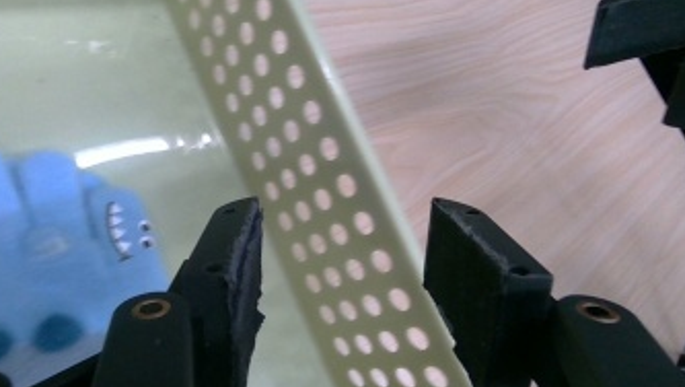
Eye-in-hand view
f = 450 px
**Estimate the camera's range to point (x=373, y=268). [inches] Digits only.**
6.6

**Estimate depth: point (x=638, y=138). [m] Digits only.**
0.475

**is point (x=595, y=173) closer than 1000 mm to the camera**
Yes.

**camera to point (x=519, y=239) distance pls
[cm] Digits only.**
32.4

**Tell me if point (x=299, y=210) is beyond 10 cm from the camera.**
Yes.

